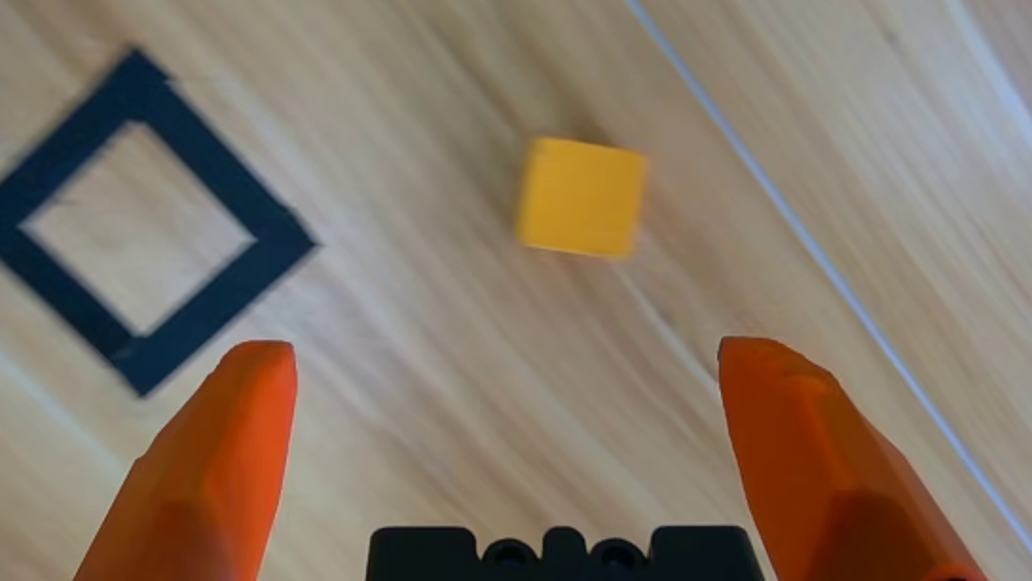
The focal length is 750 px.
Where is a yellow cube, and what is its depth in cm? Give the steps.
Pixel: (583, 188)
Endpoints: (524, 189), (640, 208)
Size in pixels = √((640 − 524)² + (208 − 189)²) = 118 px
Actual size ≈ 4.2 cm
Depth = focal length × actual size / size in pixels = 750 × 4.2 / 118 = 26.7 cm
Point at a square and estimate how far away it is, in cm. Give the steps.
Pixel: (135, 93)
Endpoints: (50, 135), (230, 320)
Size in pixels = √((230 − 50)² + (320 − 135)²) = 258 px
Actual size ≈ 9.8 cm
Depth = focal length × actual size / size in pixels = 750 × 9.8 / 258 = 28.5 cm
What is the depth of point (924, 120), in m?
0.300
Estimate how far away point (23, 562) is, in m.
0.325
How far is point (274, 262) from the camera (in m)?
0.301
